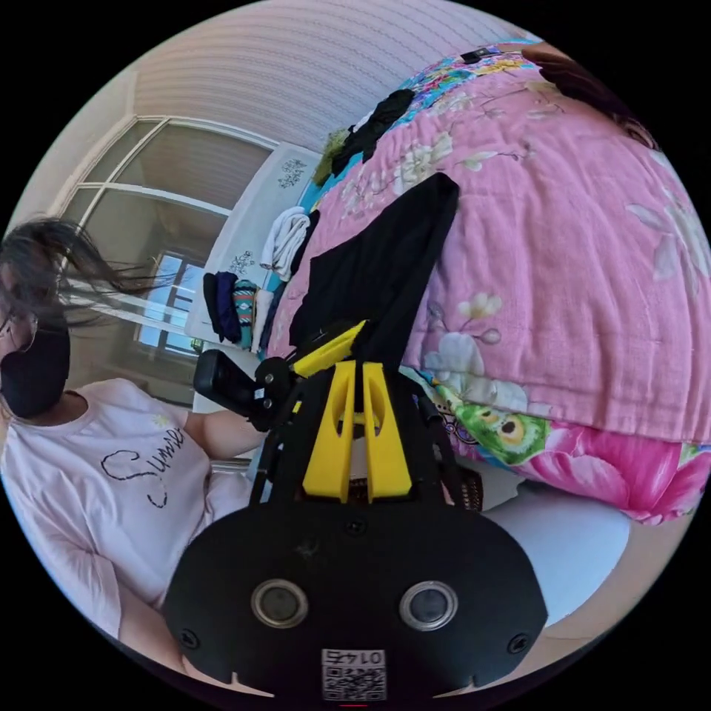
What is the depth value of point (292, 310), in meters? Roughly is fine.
0.73 meters.
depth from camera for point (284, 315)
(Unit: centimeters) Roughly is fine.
80 centimeters.
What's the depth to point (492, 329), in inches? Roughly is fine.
7 inches.
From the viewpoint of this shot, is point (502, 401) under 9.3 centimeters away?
No.
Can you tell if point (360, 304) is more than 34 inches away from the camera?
No.
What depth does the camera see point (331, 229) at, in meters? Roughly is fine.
0.62 meters.
